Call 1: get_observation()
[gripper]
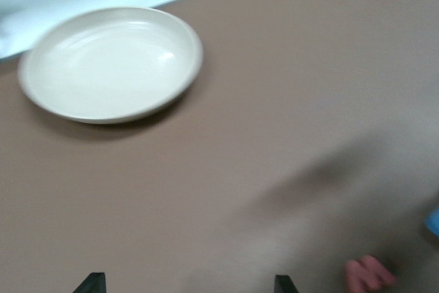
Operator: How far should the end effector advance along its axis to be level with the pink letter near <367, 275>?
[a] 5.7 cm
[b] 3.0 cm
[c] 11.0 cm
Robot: a
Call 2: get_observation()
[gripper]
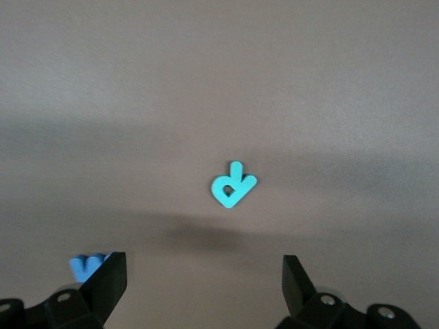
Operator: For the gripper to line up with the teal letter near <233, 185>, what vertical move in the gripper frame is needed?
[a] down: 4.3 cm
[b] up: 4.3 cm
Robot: b
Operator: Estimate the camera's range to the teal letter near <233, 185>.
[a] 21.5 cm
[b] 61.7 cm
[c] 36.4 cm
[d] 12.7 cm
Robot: a
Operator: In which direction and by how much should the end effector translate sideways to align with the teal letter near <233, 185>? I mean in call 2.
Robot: right: 1.9 cm
